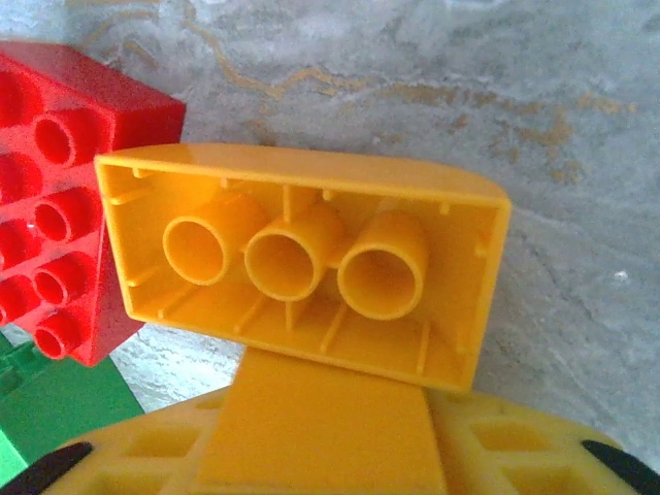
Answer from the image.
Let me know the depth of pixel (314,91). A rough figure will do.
About 0.07 meters.
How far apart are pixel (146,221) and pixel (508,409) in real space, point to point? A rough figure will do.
About 0.07 meters.
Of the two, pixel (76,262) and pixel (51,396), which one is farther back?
Pixel (51,396).
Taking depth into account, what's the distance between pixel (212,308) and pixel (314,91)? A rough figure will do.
About 0.04 meters.
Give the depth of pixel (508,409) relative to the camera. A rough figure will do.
About 0.07 meters.
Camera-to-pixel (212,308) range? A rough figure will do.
About 0.08 meters.
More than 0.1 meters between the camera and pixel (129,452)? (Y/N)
N.
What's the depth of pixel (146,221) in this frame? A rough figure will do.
About 0.07 meters.
